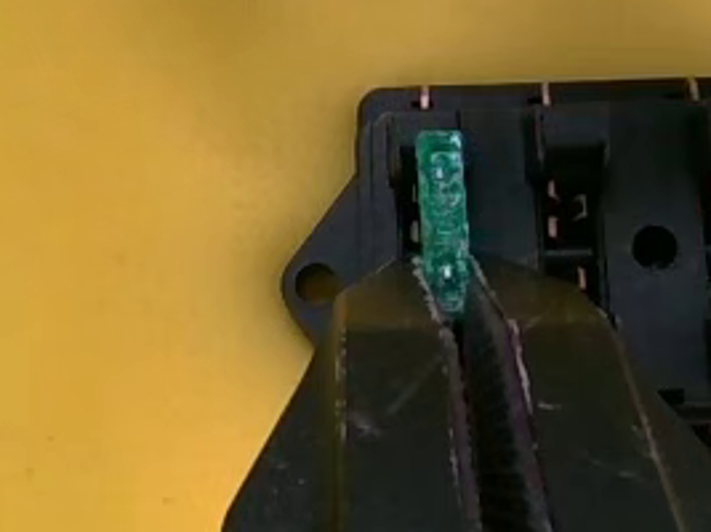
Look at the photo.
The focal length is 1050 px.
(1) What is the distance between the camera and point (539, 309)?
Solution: ~8.6 cm
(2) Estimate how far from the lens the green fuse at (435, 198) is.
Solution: ~10.3 cm
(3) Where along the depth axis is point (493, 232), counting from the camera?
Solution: ~11.5 cm
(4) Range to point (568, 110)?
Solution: ~11.4 cm
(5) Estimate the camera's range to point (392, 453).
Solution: ~6.6 cm
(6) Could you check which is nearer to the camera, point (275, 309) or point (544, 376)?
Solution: point (544, 376)
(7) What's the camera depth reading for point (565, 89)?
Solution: ~13.0 cm
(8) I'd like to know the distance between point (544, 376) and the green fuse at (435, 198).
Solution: ~3.5 cm
